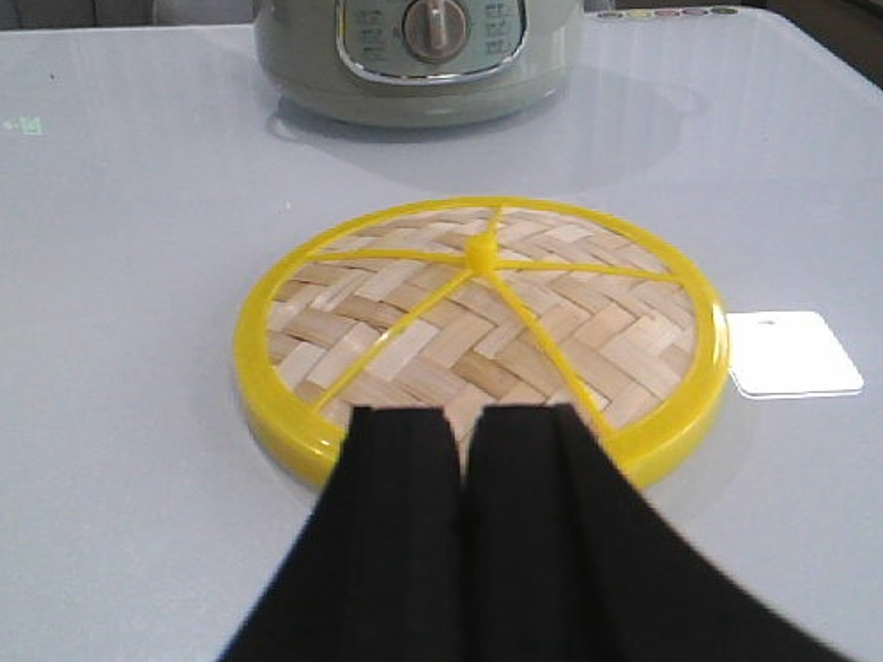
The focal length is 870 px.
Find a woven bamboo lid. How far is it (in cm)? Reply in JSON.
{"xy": [457, 305], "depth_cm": 36.9}
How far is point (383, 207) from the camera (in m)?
0.525
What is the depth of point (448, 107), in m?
0.581
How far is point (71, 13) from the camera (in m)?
1.495
